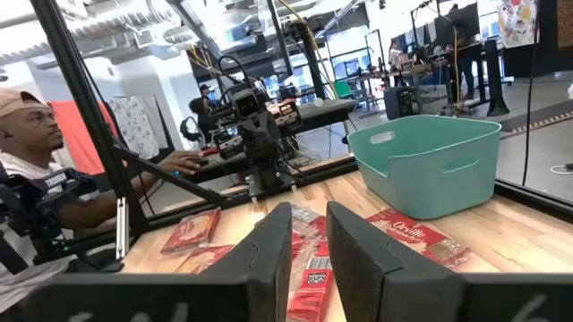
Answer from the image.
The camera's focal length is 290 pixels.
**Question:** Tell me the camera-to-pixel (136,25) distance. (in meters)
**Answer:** 3.777

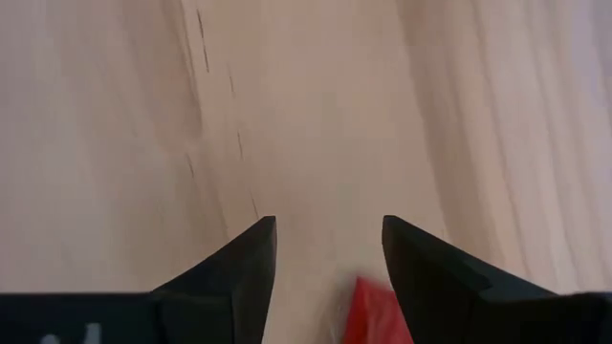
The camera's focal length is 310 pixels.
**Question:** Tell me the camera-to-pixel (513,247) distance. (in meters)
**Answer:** 0.183

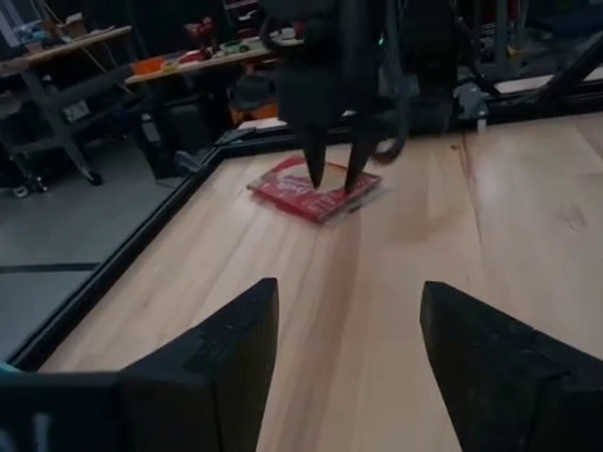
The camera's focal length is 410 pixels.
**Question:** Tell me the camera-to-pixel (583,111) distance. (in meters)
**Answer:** 0.525

